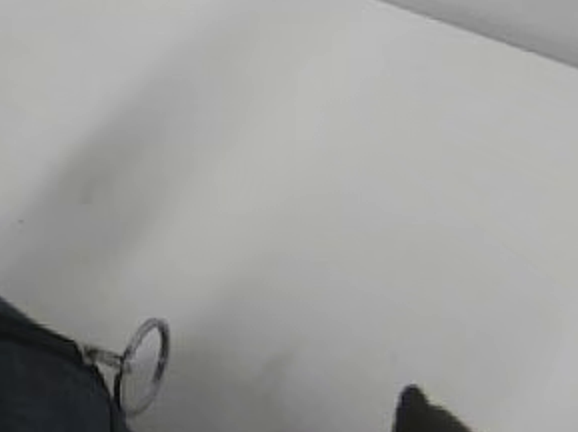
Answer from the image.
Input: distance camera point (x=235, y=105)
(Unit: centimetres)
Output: approx. 41.9 cm
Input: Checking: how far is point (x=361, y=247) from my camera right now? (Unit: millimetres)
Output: approx. 359 mm
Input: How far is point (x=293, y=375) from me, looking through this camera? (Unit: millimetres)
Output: approx. 335 mm
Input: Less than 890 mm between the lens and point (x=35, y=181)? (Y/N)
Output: Y
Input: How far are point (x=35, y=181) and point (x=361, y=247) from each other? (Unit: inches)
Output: approx. 6.2 in
